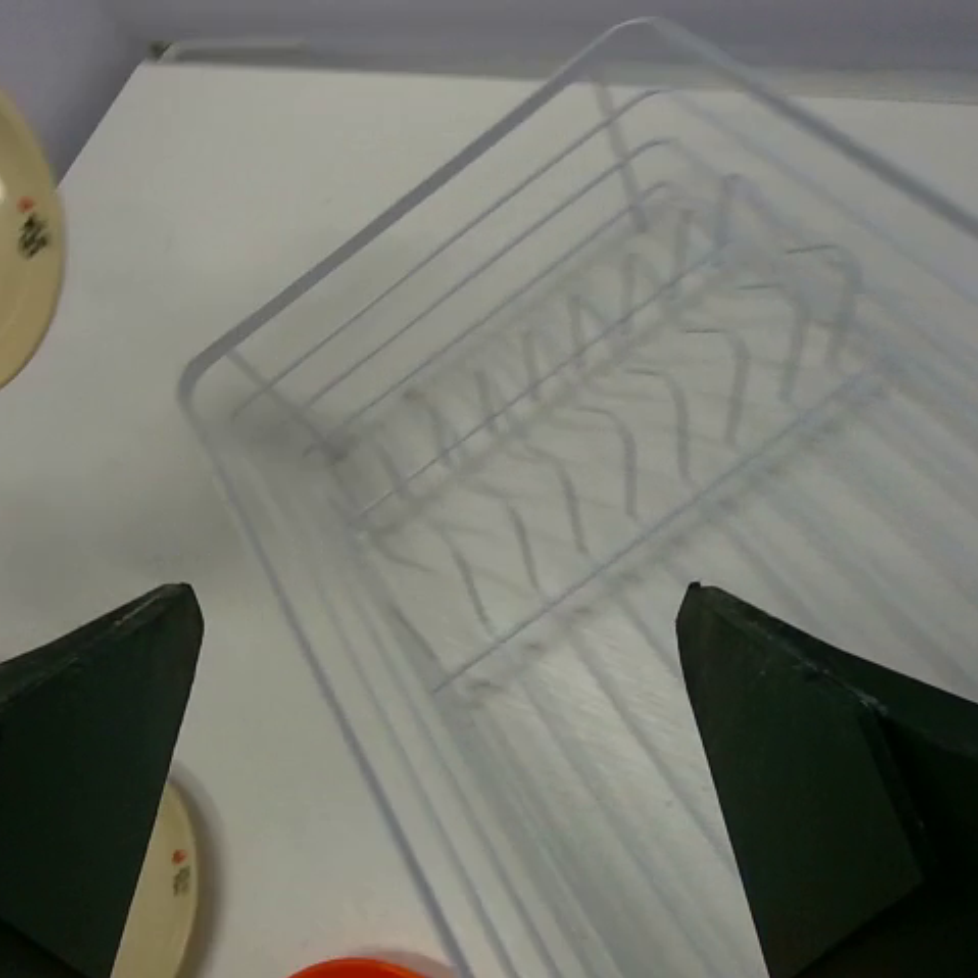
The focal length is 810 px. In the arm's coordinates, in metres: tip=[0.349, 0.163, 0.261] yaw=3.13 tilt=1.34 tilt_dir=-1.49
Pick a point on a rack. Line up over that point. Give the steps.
Rack: at (401, 205)
Where the gripper would land: (647, 770)
Offset right in the image: about -0.112 m
Offset up in the image: about 0.355 m
Image right, in the arm's axes = (cos(yaw), sin(yaw)) = (cos(3.13), sin(3.13)) = (-1.000, 0.012)
Image up, in the arm's axes = (-sin(yaw), cos(yaw)) = (-0.012, -1.000)
Move = offset right * image right + offset up * image up = -0.112 * (-1.000, 0.012) + 0.355 * (-0.012, -1.000) = (0.108, -0.356) m
Goal = tip + move = (0.349, 0.163) + (0.108, -0.356) = (0.457, -0.193) m
Distance to move = sqrt(0.108^2 + (-0.356)^2) = 0.372 m
Lined up to begin with (within 0.02 m)? 0.372 >= 0.02, so no
